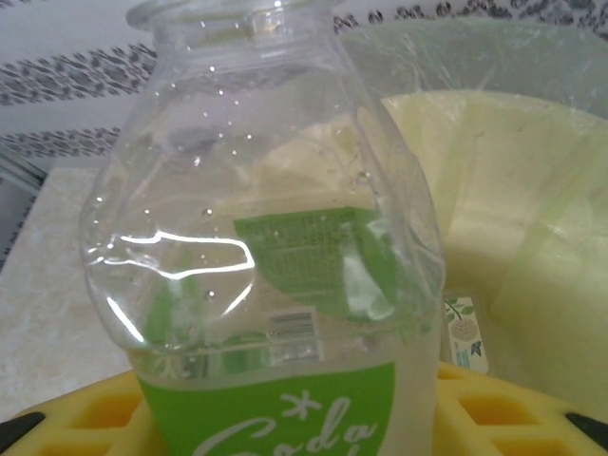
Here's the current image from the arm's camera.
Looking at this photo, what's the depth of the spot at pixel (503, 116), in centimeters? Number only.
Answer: 20.2
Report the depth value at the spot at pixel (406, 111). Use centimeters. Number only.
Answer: 21.7
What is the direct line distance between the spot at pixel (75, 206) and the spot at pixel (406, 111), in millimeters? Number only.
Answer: 674
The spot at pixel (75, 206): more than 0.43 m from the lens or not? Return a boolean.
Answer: true
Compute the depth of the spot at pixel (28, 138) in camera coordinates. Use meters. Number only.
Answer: 0.653
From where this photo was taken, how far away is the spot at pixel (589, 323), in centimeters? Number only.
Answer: 25.2
